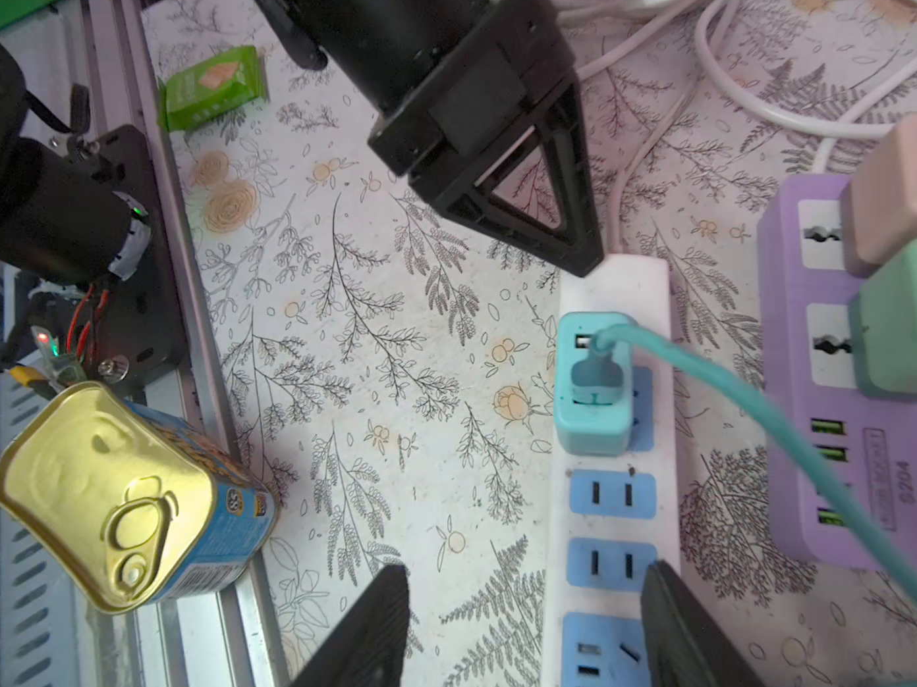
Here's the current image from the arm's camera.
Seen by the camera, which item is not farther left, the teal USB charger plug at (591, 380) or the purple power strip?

The purple power strip

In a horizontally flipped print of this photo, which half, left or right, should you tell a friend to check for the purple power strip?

Left

